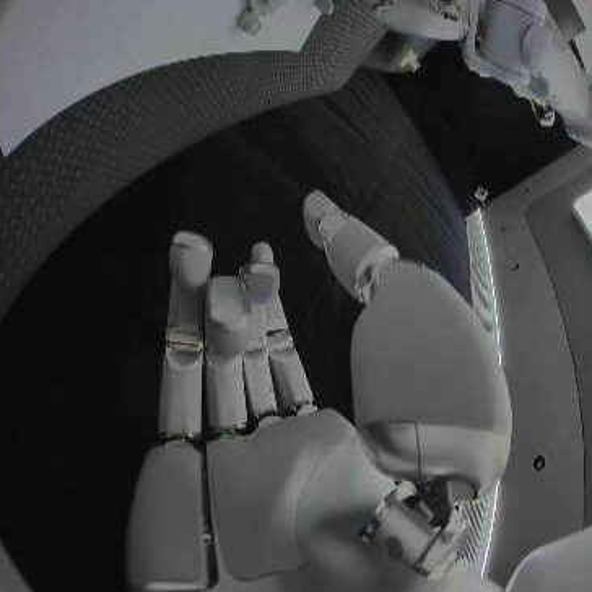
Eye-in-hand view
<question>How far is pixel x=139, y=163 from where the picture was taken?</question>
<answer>8.1 in</answer>
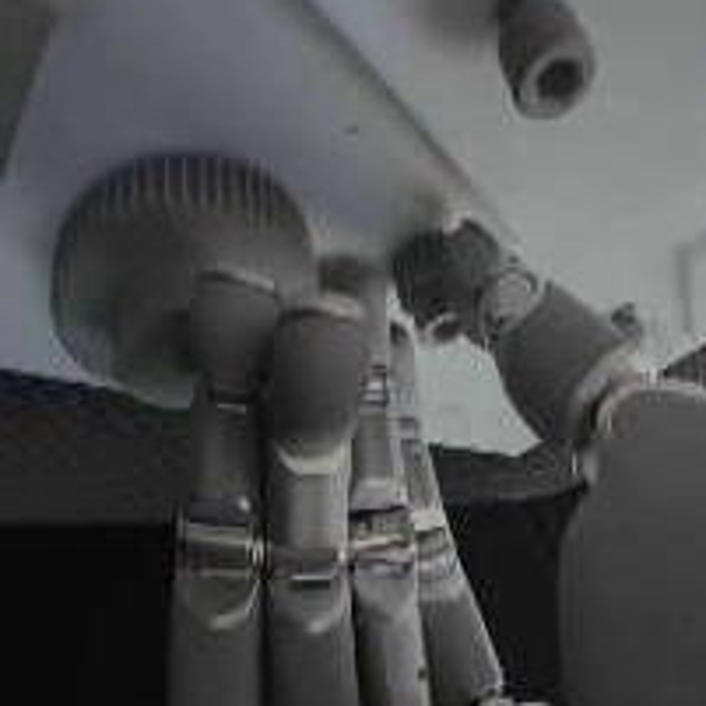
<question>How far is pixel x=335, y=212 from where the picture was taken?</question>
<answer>4.5 in</answer>
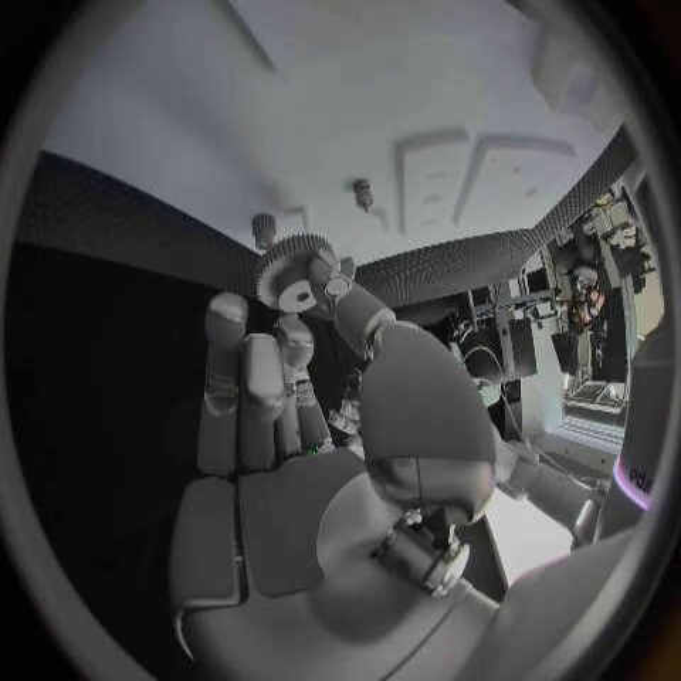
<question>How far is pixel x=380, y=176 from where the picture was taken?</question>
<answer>5.0 in</answer>
